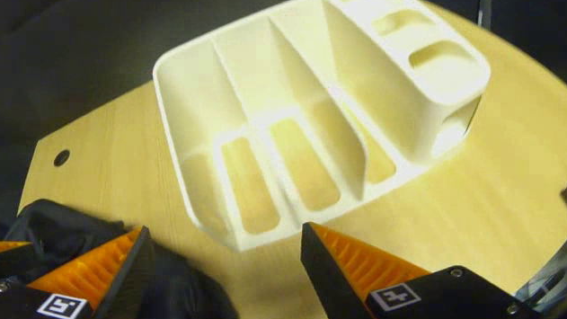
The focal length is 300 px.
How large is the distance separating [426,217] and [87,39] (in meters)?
0.661

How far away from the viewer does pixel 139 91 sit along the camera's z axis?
1.929 feet

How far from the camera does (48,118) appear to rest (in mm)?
552

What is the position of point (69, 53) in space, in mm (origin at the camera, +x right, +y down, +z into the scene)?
(-430, -239, 437)

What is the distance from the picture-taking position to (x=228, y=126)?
16.90 inches

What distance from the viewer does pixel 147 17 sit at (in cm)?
44.8

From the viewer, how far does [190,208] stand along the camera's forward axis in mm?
222

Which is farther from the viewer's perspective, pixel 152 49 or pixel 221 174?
pixel 152 49

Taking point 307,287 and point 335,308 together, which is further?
point 307,287

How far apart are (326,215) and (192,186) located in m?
0.167

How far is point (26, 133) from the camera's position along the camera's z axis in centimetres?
55.6

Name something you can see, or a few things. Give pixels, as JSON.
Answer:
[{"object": "bookshelf", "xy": [322, 100]}, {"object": "table", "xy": [491, 190]}]

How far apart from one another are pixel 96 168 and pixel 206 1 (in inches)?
16.97

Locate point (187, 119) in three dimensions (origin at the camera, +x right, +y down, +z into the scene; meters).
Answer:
(-0.120, -0.055, 0.345)

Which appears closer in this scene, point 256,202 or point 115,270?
point 115,270

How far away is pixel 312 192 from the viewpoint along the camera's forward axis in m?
0.364

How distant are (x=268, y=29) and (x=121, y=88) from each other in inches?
17.31

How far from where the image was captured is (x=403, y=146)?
1.184ft
